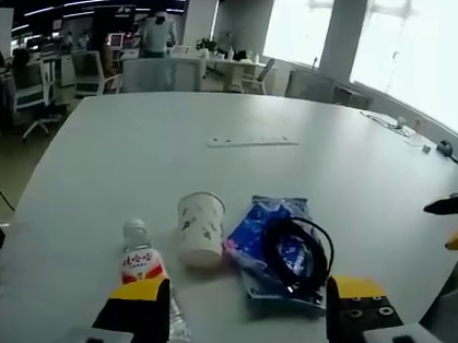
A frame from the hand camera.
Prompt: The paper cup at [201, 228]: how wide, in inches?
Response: 2.2 inches.

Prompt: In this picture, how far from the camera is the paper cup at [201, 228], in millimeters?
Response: 258 millimeters.

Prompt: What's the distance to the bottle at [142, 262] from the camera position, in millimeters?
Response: 204 millimeters.

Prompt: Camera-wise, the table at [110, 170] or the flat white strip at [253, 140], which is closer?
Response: The table.

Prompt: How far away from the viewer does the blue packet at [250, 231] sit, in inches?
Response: 12.9 inches.

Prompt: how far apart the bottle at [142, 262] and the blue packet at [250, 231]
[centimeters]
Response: 16.5 centimeters.

